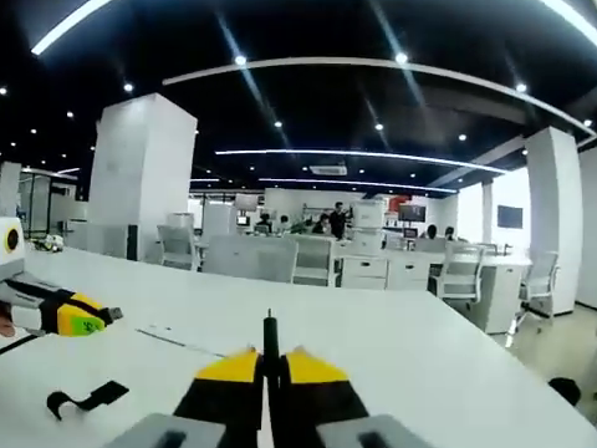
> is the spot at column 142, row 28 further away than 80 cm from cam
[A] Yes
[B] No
A
